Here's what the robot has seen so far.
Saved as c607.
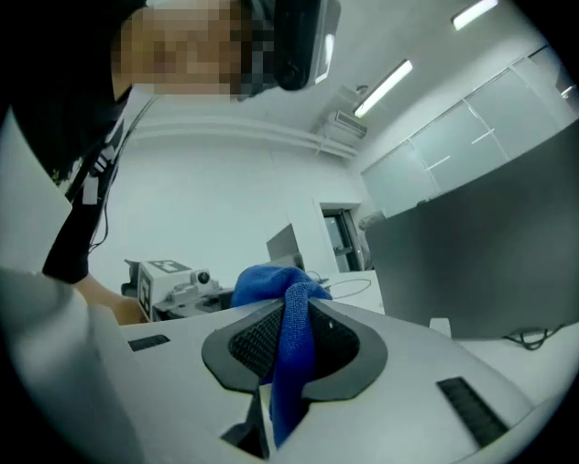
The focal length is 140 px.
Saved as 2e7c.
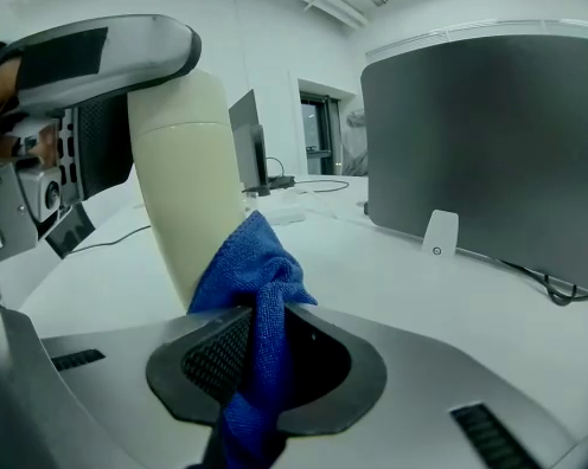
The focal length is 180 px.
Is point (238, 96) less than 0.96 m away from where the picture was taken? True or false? False.
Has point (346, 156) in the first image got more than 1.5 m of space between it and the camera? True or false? True.
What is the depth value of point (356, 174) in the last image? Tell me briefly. Somewhere near 1.32 m.
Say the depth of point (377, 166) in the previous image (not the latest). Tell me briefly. Approximately 2.18 m.
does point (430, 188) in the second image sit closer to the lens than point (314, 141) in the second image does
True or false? True.
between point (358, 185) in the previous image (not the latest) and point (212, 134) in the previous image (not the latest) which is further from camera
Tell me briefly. Point (358, 185) in the previous image (not the latest), by depth.
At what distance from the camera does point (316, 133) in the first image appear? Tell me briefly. Depth: 2.55 m.
